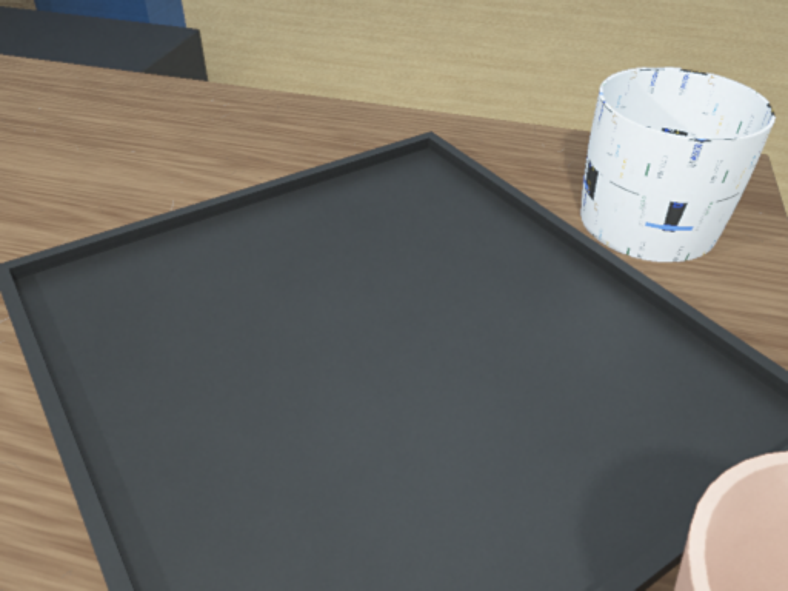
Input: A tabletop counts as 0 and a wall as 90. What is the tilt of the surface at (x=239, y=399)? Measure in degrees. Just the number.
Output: 0
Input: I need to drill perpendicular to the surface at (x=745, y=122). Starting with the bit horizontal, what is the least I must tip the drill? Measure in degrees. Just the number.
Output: 1
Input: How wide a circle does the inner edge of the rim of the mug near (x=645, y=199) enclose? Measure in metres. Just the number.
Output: 0.079
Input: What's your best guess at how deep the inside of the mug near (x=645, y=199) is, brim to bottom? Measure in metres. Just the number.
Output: 0.064
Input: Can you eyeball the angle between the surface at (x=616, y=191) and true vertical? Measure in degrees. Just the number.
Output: 3
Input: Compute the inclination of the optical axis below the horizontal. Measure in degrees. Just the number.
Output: 40
